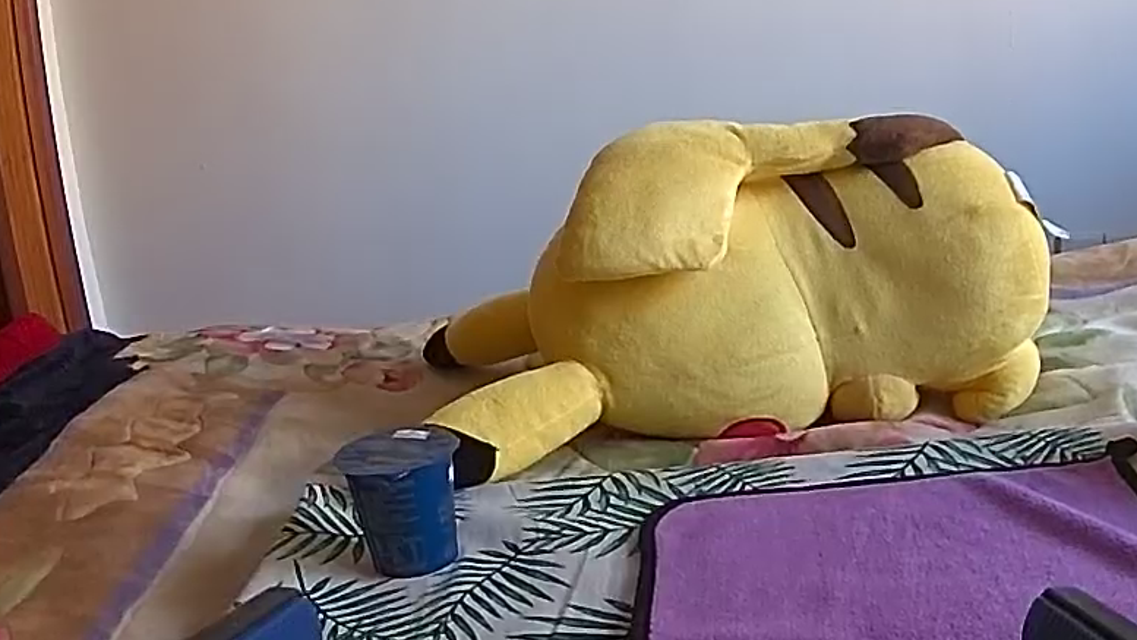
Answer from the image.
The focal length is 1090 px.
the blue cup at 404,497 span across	5.1 cm
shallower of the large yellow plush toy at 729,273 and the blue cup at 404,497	The blue cup
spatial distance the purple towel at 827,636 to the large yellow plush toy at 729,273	31.6 cm
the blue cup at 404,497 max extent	7.6 cm
